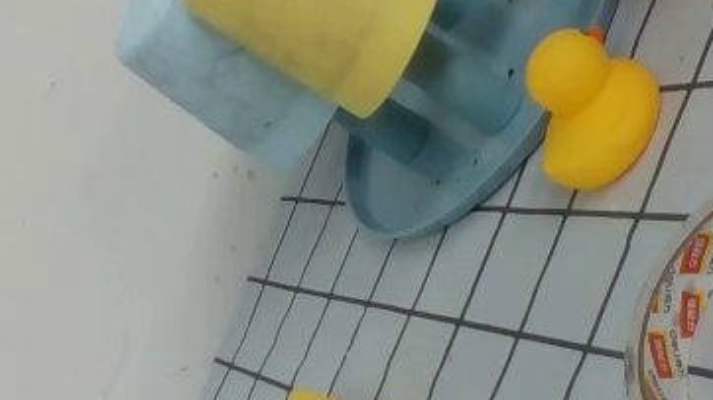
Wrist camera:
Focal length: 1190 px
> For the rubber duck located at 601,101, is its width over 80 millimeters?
no
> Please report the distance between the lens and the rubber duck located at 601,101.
approx. 41.3 centimeters
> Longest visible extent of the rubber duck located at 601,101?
approx. 5.2 centimeters
